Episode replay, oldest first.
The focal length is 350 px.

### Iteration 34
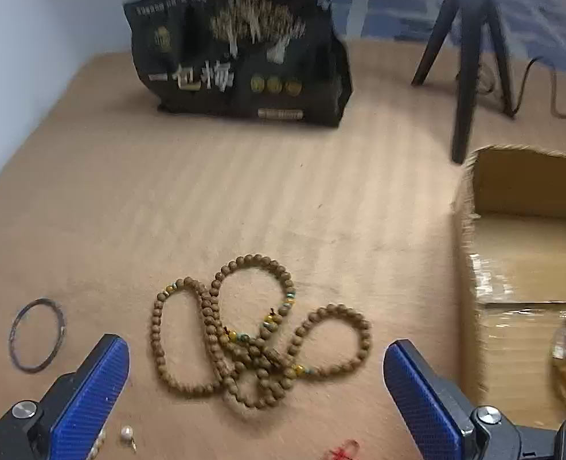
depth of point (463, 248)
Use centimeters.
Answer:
I'd say 19.7 cm.
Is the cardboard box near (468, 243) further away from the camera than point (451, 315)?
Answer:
nope

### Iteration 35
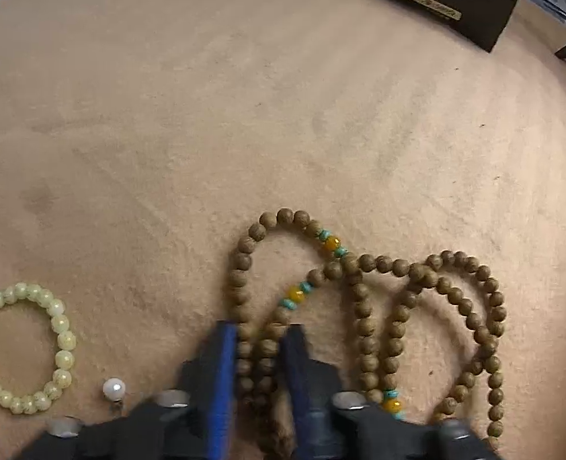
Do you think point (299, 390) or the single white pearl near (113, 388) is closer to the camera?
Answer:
Pretty sure it's point (299, 390).
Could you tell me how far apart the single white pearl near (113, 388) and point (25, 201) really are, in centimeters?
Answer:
Just about 10.4 cm.
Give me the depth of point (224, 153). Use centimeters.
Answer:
I'd say 15.4 cm.
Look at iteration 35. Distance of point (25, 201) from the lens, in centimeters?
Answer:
Estimated at 14.0 cm.
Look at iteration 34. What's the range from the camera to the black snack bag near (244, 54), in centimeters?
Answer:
Estimated at 31.1 cm.
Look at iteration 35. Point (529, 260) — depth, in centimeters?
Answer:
Depth: 14.1 cm.
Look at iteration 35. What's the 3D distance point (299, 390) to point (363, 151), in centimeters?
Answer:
approx 11.2 cm
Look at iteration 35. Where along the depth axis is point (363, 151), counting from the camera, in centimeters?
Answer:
The depth is 15.9 cm.
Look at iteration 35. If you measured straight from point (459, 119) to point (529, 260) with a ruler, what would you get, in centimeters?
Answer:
About 8.5 cm apart.
